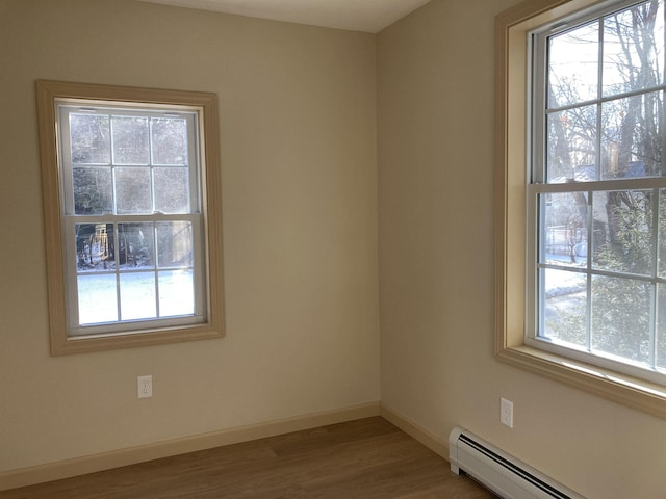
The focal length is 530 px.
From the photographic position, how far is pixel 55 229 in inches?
106

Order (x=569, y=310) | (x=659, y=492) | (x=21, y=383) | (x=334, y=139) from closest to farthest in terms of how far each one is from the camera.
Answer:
(x=659, y=492)
(x=569, y=310)
(x=21, y=383)
(x=334, y=139)

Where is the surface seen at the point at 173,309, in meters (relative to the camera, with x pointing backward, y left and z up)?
(-3.08, 0.92, -0.35)

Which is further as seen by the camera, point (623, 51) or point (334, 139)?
point (334, 139)

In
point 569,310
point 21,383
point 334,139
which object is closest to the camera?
point 569,310

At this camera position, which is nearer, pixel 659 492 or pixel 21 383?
pixel 659 492

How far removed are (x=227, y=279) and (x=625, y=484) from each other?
2162 millimetres

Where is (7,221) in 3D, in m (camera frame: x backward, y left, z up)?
(-2.63, 1.60, 0.14)

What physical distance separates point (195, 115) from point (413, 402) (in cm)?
213

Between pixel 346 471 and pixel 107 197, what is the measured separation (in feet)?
6.41

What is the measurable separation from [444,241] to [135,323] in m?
1.76

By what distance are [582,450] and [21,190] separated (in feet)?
9.23

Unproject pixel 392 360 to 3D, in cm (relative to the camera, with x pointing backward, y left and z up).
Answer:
(-341, -38, -71)

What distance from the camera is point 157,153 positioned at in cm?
299

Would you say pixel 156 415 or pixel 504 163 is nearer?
pixel 504 163

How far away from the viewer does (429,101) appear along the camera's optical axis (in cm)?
292

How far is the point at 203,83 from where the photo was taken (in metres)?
2.99

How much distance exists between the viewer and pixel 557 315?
91.9 inches

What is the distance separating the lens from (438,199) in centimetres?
288

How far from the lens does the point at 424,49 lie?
2943 millimetres

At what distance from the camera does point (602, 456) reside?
6.73 feet

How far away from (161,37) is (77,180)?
2.93ft

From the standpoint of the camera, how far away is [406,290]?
10.6ft
